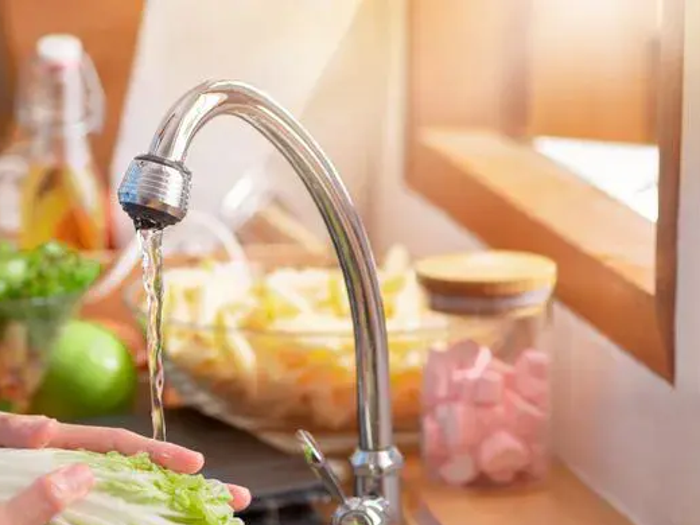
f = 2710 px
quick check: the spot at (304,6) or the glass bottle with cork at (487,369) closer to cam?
The glass bottle with cork at (487,369), I think.

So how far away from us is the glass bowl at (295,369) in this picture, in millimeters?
The depth is 1883 millimeters.

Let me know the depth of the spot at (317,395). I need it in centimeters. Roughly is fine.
It's about 189 centimeters away.

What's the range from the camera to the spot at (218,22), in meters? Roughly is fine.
About 2.52 meters from the camera.

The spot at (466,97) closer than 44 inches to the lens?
no

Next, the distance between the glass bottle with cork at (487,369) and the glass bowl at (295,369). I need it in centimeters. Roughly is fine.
My estimate is 14 centimeters.

